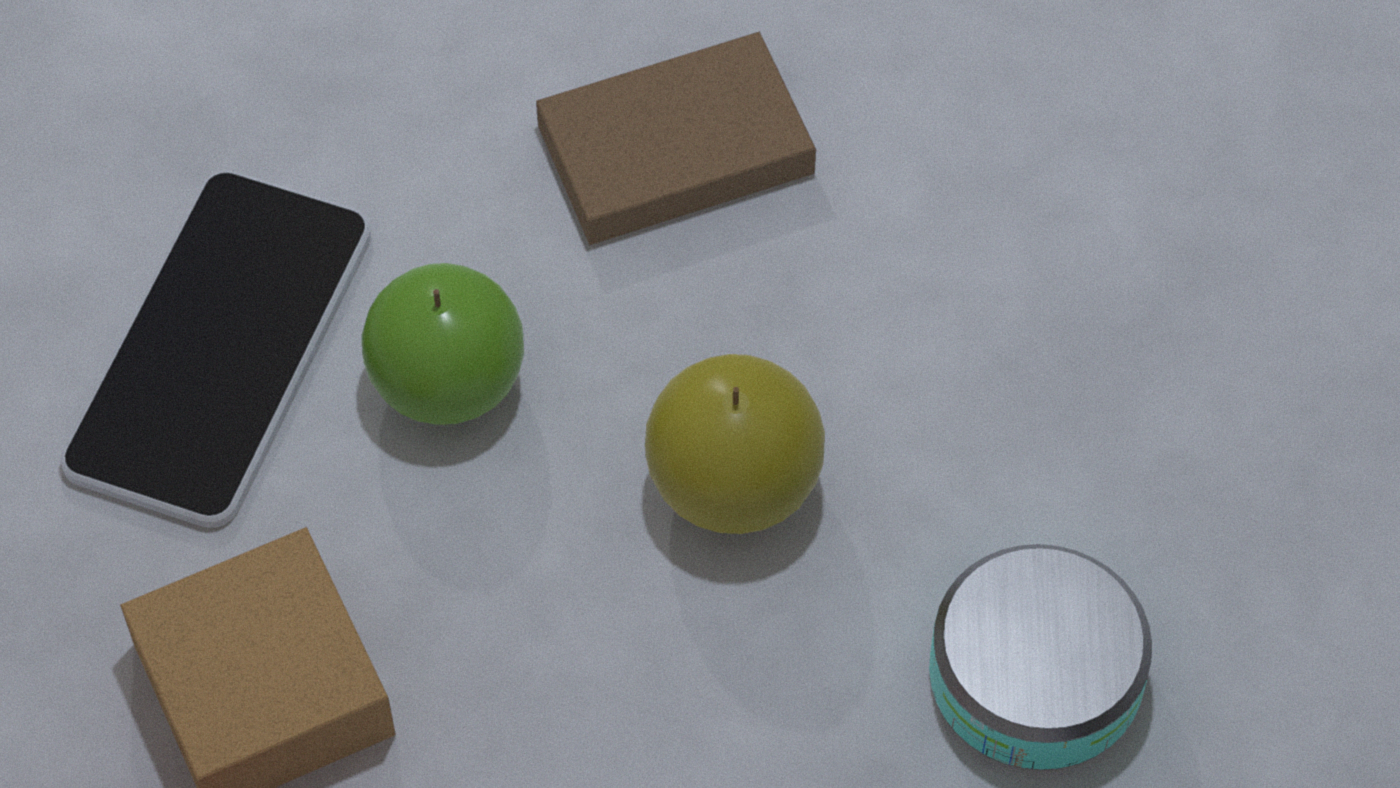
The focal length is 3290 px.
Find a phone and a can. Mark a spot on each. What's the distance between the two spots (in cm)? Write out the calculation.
Phone: at (216, 349), depth ≈ 137.0 cm
Can: at (1040, 656), depth ≈ 127.0 cm
Difference across the image ≈ 35.4 cm
Depth difference = 137.0 − 127.0 = 10.0 cm
Total distance = √(difference across the image² + depth difference²) = √(35.4² + 10.0²) = 36.8 cm
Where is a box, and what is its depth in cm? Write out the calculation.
Location: (259, 667)
Edges: (215, 565), (305, 773)
Apparent span = √((305 − 215)² + (773 − 565)²) = 227 px
Physical span ≈ 8.9 cm
Depth = focal length × physical span / apparent span = 3290 × 8.9 / 227 = 129.0 cm
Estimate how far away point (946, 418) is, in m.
1.36
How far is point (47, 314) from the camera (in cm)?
138.8
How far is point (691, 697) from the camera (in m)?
1.30
